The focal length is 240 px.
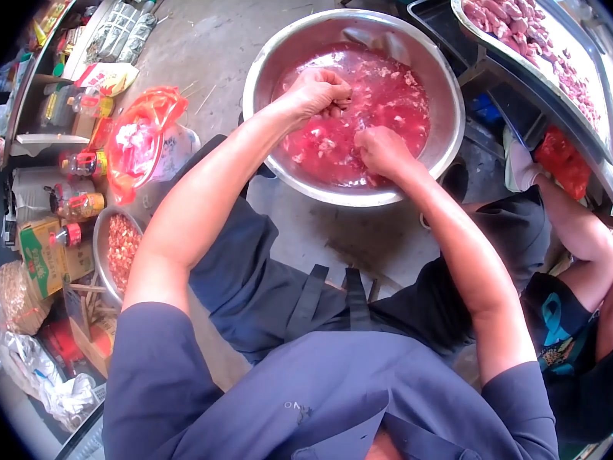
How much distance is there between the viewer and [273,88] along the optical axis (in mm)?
390

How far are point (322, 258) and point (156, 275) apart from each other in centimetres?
59.8

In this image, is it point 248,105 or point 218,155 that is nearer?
point 218,155

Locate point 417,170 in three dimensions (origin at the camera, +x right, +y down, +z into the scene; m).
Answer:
(0.157, -0.086, 0.302)

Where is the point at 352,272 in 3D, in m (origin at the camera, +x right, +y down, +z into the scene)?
(0.100, 0.092, 0.503)

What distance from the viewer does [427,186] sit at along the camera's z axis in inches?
11.39

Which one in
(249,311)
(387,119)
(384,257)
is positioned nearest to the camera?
(249,311)

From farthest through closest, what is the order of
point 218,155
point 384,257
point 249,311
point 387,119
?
1. point 384,257
2. point 387,119
3. point 249,311
4. point 218,155

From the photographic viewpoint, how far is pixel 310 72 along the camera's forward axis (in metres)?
0.270

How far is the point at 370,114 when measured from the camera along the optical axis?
0.394m

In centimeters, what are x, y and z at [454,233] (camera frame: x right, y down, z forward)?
(18.7, 0.4, 25.7)

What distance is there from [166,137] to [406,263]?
828 mm

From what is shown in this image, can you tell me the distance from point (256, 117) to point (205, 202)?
0.374 feet

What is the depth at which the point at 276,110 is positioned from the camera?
25.4cm

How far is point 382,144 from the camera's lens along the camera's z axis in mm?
333

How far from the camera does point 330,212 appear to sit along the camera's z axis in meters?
0.711

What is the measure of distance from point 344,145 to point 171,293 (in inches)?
14.37

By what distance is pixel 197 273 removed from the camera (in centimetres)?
29.8

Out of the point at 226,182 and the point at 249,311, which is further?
the point at 249,311

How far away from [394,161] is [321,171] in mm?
139

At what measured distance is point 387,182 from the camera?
39.8 cm

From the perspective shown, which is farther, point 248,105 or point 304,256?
point 304,256

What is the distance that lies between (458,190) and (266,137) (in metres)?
0.642
